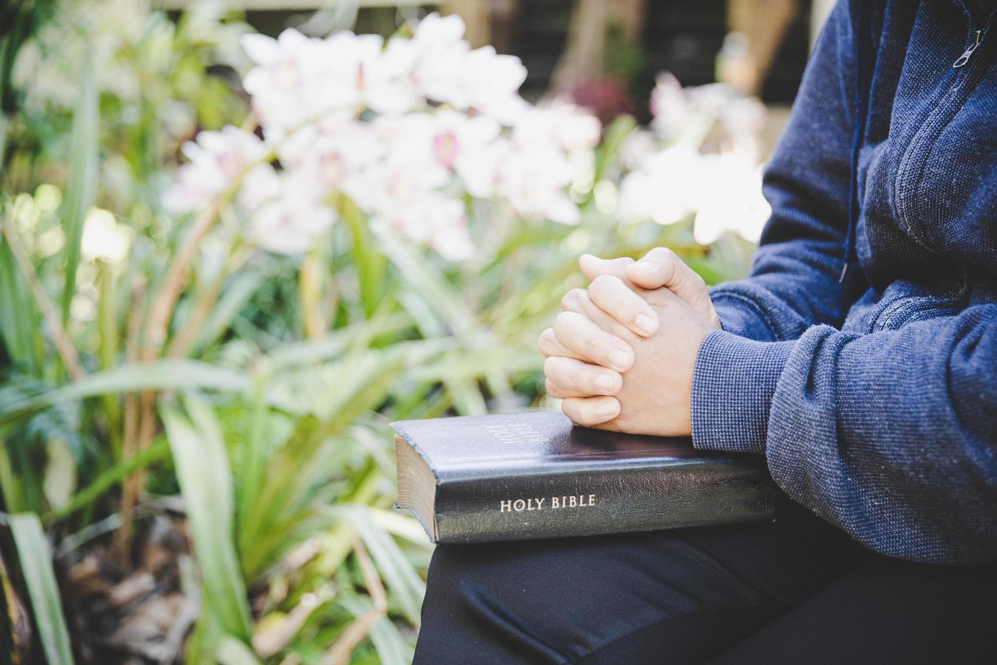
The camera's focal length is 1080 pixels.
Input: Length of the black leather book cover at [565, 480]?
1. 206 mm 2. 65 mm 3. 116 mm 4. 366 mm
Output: 1. 206 mm
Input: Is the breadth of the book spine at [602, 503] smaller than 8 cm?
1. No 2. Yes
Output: 2. Yes
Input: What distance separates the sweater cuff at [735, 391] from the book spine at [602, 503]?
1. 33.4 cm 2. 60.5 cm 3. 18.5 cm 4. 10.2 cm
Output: 4. 10.2 cm
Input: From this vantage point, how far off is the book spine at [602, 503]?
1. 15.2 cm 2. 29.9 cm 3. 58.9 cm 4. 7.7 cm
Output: 3. 58.9 cm
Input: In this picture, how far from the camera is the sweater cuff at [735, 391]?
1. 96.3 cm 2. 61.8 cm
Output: 2. 61.8 cm
